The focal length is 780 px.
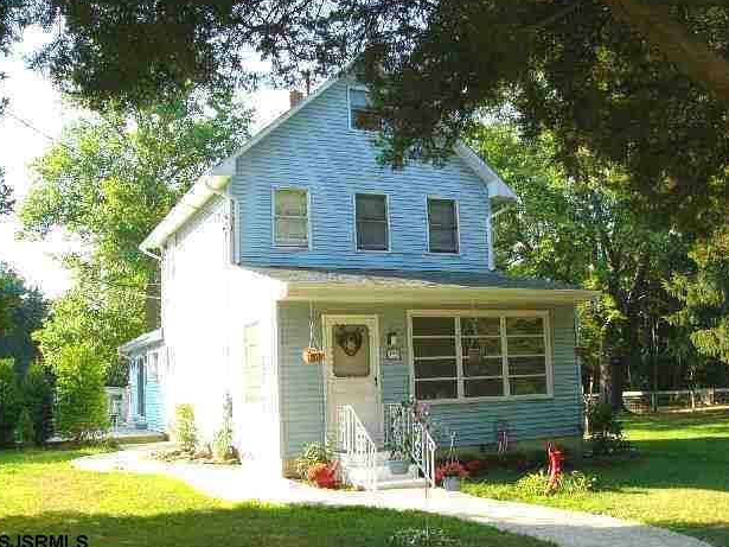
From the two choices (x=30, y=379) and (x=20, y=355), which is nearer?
(x=30, y=379)

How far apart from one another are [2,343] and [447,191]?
47.1 metres

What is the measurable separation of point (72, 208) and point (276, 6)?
2856cm

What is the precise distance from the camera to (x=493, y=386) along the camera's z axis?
572 inches

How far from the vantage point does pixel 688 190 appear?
31.8 ft

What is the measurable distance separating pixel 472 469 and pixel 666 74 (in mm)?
6774

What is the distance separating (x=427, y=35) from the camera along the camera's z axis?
24.9 feet

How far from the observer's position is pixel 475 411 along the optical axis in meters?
14.2

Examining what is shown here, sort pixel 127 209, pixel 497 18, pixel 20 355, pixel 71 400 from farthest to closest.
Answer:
pixel 20 355 → pixel 127 209 → pixel 71 400 → pixel 497 18

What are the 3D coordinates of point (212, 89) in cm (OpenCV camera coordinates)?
(-151, -183, 780)

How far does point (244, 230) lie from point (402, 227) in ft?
11.0

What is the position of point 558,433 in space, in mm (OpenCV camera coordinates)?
(3668, 3019, 14790)

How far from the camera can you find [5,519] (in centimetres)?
860

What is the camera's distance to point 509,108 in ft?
32.4

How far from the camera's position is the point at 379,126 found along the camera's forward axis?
9072 mm

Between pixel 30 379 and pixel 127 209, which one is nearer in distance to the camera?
pixel 30 379

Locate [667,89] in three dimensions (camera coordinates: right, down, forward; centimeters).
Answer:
(332, -201, 856)

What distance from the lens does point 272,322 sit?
12809 millimetres

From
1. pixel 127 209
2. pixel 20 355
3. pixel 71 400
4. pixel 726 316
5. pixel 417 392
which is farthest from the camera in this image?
pixel 20 355

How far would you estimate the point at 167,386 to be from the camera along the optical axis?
21.0 metres

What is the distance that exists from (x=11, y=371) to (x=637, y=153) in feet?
51.3

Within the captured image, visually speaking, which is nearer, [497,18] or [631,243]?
[497,18]

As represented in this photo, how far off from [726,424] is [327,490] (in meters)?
16.6
